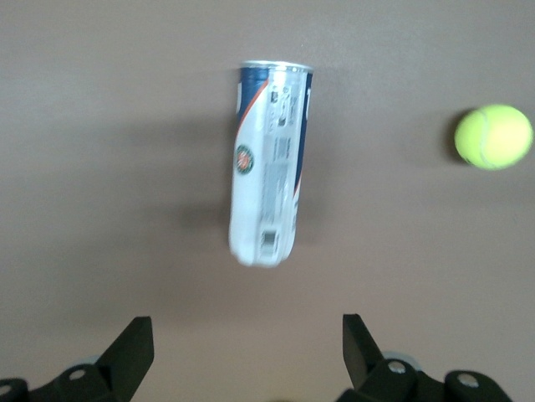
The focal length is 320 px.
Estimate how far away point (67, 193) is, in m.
0.41
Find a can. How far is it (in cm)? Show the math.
Location: (273, 88)
Edges: (257, 266), (277, 61)
Size in pixels = sqrt((277 - 257)^2 + (266 - 61)^2) = 206 px
True size: about 21.3 cm
Distance from the camera = focal length * true size / size in pixels = 320 * 21.3 / 206 = 33.1 cm
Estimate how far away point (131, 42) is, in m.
0.35
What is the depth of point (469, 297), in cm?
44.1
